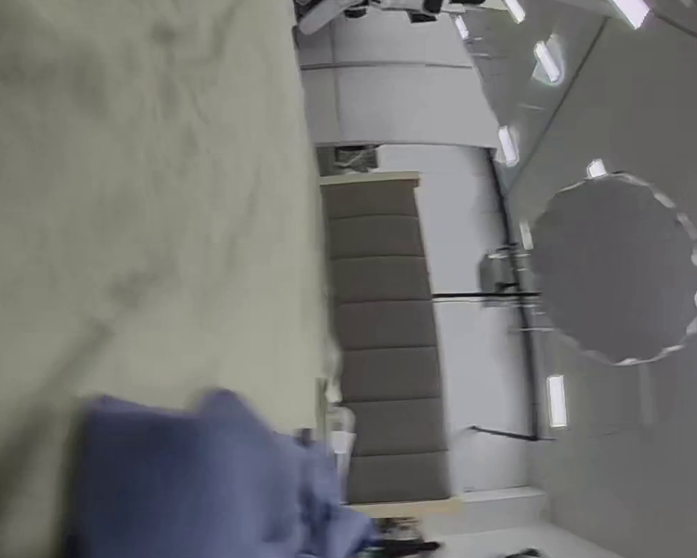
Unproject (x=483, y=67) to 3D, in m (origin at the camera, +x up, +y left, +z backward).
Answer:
(5.911, -3.636, -9.747)

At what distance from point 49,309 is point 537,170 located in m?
10.31

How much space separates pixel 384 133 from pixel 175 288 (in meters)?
3.10

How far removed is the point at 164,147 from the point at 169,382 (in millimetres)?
105

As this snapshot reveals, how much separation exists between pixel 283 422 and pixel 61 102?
1.242ft

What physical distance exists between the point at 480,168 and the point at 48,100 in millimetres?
10057

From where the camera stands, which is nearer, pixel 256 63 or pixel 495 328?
pixel 256 63

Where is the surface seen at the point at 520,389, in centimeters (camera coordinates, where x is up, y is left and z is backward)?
(-208.0, -354.2, -745.2)

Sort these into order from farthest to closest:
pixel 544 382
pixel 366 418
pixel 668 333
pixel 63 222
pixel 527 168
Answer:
pixel 527 168 > pixel 544 382 > pixel 668 333 > pixel 366 418 > pixel 63 222

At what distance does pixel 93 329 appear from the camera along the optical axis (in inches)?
4.00

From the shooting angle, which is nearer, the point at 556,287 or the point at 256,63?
the point at 256,63

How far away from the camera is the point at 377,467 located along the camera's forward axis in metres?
1.10

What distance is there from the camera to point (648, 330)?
1.36 m

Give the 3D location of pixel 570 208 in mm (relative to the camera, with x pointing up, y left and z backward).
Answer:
(352, -962, -1597)

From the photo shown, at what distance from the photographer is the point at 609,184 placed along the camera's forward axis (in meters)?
1.52

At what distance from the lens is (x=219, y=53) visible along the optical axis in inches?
10.20

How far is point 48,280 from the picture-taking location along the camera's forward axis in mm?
83

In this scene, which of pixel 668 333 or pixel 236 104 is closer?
pixel 236 104

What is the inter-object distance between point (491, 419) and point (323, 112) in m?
6.55

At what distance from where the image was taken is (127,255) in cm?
12.7

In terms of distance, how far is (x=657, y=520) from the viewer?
4.26 meters

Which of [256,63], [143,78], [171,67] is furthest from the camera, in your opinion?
[256,63]

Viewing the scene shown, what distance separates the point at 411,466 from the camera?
1.11 m
